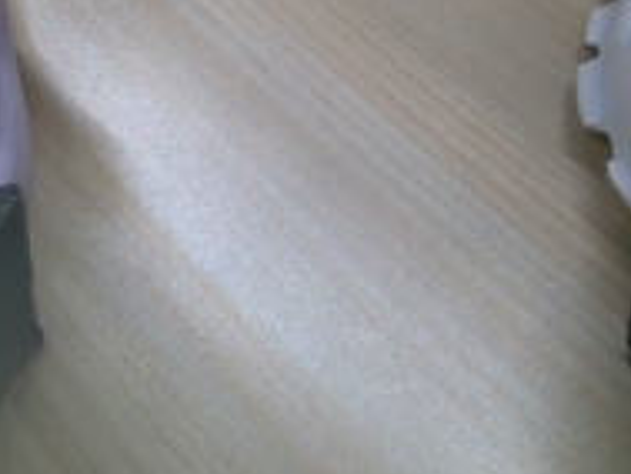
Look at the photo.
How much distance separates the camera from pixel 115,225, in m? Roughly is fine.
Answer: 0.11 meters
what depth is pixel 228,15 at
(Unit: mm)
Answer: 125 millimeters
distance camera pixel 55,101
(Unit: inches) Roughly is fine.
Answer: 5 inches
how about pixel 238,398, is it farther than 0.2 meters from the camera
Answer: no
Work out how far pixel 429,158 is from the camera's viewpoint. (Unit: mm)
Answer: 115 millimeters
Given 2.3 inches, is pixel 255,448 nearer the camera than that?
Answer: no
